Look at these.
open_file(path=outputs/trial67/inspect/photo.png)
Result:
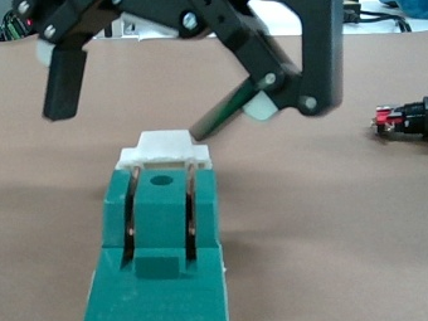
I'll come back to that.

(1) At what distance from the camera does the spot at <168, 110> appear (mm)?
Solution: 416
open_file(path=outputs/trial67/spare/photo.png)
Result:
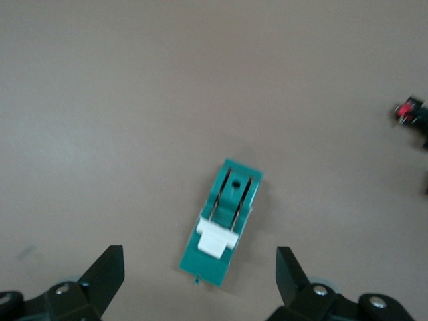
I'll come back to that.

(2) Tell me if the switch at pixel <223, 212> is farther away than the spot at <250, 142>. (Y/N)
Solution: N
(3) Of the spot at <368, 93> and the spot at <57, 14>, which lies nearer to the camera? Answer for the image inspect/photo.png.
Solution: spot at <57, 14>
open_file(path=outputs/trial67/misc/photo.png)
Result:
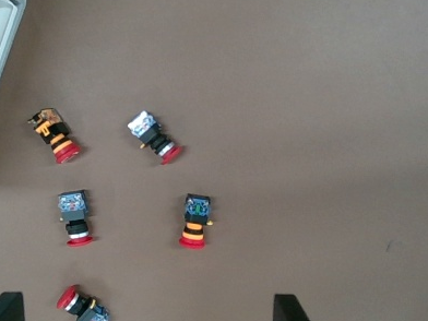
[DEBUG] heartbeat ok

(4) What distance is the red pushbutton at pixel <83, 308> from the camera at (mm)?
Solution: 620
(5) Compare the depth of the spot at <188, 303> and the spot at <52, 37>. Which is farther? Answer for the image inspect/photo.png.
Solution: spot at <52, 37>
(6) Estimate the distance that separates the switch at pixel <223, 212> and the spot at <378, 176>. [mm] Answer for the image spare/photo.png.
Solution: 187
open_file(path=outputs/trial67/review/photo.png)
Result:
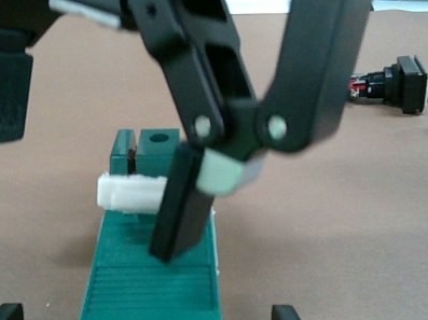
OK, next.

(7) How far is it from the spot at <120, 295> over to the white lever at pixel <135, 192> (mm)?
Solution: 36
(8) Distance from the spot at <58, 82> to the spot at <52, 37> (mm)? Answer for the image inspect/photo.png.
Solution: 23
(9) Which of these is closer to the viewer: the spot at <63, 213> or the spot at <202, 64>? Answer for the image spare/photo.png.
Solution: spot at <63, 213>
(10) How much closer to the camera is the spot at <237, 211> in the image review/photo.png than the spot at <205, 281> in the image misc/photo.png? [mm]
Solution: 430
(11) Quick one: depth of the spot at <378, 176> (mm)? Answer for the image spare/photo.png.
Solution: 295
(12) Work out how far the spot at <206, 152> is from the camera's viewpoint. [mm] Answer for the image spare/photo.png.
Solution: 306
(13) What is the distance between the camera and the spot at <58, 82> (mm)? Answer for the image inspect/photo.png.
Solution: 244
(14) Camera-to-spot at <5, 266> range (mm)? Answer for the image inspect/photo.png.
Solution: 212
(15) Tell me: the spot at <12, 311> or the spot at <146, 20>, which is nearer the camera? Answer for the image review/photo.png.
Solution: spot at <146, 20>
